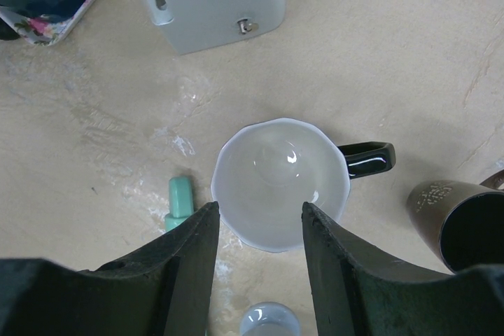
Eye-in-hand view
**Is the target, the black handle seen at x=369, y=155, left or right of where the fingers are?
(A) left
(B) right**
B

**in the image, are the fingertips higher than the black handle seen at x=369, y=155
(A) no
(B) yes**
A

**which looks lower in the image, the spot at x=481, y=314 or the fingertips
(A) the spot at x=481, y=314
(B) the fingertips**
A

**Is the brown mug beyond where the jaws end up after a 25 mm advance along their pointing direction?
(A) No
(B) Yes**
B

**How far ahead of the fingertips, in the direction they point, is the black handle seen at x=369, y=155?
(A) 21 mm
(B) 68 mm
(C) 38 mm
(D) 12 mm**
B

